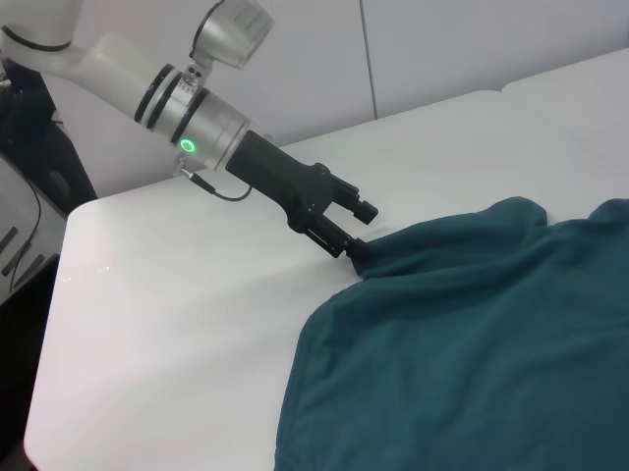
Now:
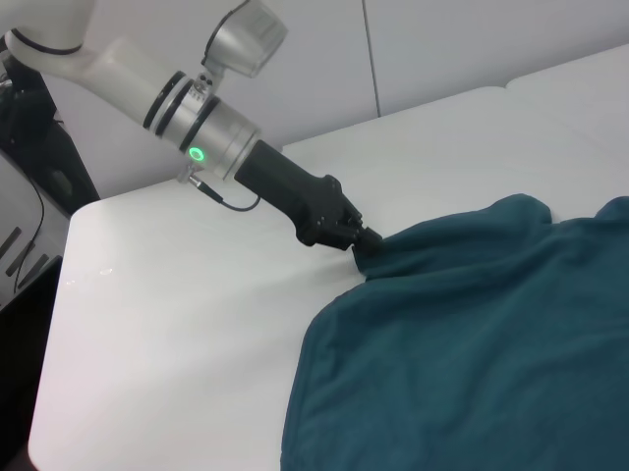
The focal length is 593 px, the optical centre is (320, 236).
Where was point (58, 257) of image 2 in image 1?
[55, 255]
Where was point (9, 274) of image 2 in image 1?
[5, 274]
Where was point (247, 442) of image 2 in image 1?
[241, 438]
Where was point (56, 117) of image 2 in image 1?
[54, 117]
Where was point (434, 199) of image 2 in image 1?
[431, 200]
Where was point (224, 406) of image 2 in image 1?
[219, 403]
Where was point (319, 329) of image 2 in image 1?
[315, 327]
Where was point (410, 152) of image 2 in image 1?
[407, 154]
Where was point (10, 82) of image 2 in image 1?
[8, 82]
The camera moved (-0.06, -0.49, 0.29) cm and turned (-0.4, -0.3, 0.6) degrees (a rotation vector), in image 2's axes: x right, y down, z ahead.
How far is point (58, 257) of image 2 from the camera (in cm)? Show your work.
Match in image 1: (55, 255)
Lens distortion: small
Corrected for the turn = (55, 255) rotated by (0.4, 0.3, -0.6) degrees = (59, 254)
Parallax in y = 254 - 257 = -3 px, too small to triangulate
Estimated depth: about 68.9 cm
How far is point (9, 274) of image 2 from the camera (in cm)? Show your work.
Match in image 1: (5, 274)
Lens distortion: small
Corrected for the turn = (5, 274) rotated by (0.4, 0.3, -0.6) degrees = (9, 273)
Parallax in y = 273 - 274 = -1 px, too small to triangulate
Estimated depth: about 180.7 cm
